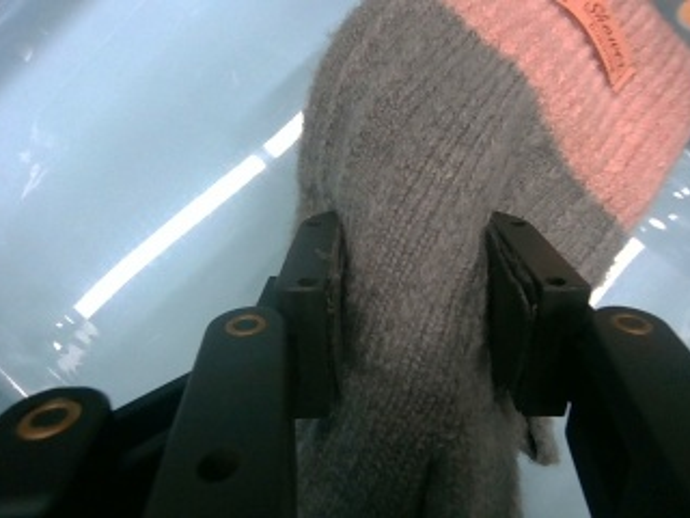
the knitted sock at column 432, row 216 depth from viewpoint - 92 mm
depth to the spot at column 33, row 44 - 155 mm
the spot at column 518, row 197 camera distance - 107 mm
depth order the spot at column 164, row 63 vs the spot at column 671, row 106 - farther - the spot at column 164, row 63
